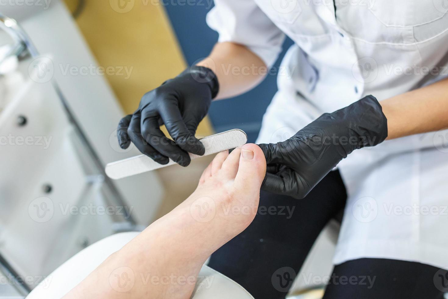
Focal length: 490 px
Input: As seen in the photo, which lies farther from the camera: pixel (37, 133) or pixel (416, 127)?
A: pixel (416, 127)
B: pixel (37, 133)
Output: B
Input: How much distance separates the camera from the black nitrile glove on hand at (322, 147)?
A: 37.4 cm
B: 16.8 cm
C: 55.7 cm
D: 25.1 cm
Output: C
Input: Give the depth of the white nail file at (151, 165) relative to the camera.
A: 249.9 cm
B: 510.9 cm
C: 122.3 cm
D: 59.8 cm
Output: D
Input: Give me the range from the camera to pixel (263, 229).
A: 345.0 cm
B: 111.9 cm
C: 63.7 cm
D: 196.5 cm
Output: C
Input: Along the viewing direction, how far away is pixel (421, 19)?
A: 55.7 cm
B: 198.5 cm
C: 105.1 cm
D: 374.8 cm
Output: A
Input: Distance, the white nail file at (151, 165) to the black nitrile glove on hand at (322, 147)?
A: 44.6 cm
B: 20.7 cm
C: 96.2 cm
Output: B
